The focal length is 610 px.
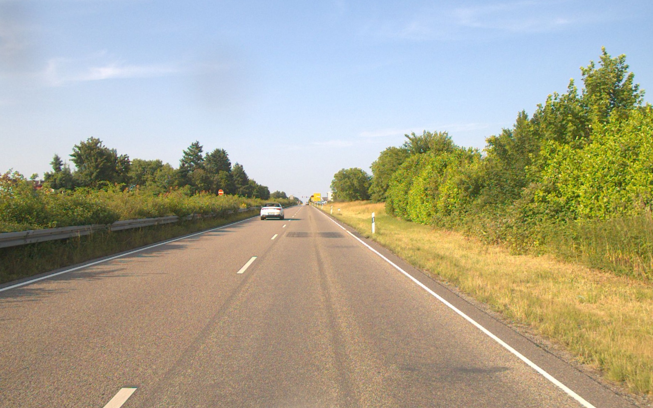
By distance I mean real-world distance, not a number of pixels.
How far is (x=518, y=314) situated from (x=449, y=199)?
921 inches

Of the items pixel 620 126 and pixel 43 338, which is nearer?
pixel 43 338

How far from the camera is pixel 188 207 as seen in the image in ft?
109

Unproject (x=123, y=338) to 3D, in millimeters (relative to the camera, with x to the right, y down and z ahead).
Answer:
(-2288, 1437, 6833)

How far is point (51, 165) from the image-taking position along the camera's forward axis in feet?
217

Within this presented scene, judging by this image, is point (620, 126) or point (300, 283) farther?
point (620, 126)

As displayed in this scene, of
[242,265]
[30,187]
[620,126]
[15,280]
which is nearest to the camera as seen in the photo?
[15,280]

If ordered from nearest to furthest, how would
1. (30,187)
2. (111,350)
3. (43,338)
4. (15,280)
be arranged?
(111,350), (43,338), (15,280), (30,187)

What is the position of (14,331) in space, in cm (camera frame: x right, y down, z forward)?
(-363, 141, 707)

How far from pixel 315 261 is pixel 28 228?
6.87 m

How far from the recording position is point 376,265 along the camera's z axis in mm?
15117

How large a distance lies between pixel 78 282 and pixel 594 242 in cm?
1227

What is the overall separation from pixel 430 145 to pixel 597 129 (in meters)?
31.6

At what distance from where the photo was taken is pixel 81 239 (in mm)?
16938

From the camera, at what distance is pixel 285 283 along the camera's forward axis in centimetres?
1161

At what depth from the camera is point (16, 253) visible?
43.5 ft

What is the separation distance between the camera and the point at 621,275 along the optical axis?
13.7 metres

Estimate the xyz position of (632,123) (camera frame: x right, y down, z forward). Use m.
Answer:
(9.68, -2.43, 19.29)

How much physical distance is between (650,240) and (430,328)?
776cm

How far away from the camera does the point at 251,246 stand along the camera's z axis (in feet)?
68.4

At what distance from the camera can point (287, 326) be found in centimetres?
766

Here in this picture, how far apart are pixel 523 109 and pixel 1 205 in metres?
23.9

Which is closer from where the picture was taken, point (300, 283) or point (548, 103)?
point (300, 283)
